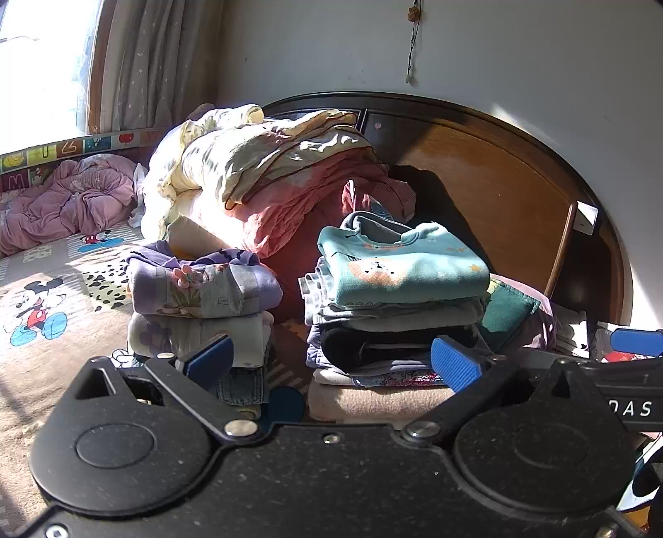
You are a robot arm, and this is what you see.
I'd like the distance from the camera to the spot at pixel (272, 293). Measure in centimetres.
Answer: It's roughly 44 centimetres from the lens.
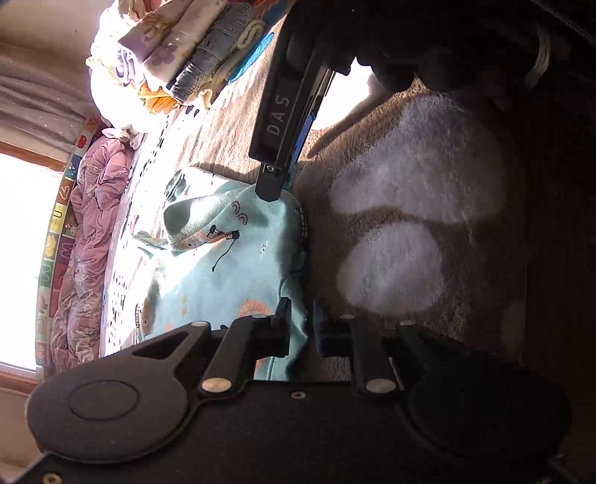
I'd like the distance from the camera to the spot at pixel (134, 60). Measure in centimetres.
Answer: It's roughly 36 centimetres from the lens.
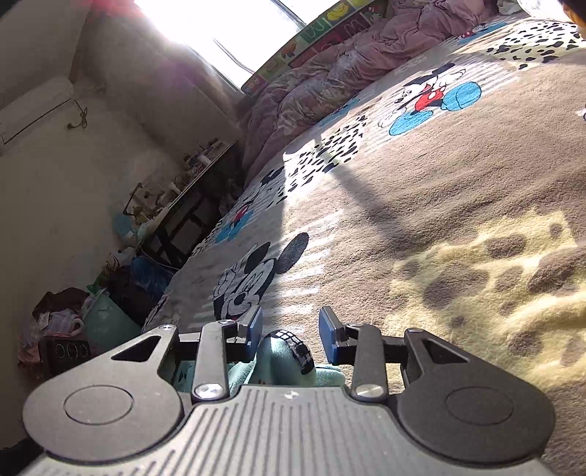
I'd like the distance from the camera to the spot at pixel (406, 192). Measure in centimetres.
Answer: It's roughly 23 centimetres from the lens.
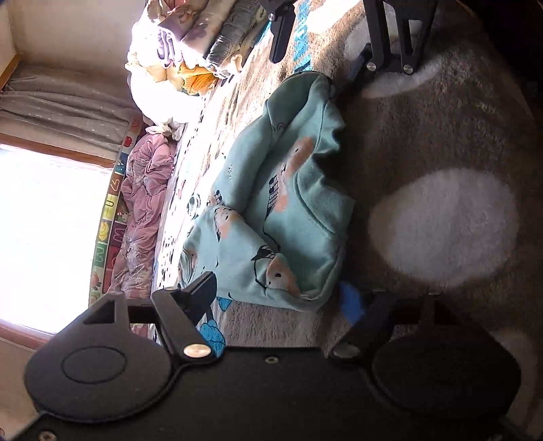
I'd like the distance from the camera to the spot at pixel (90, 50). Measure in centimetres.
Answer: It's roughly 122 centimetres from the lens.
